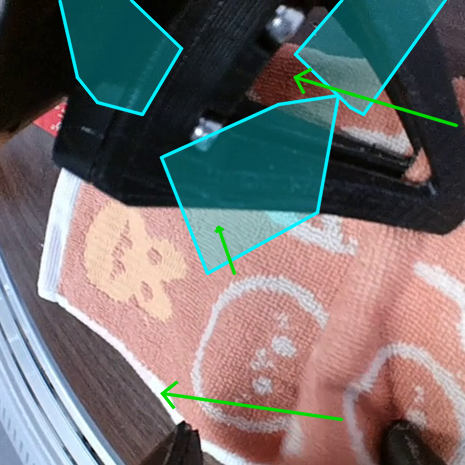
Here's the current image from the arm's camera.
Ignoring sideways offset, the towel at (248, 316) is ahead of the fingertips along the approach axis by 0.6 inches.
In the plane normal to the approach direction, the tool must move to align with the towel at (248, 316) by 0.4 inches left and 1.3 inches up.
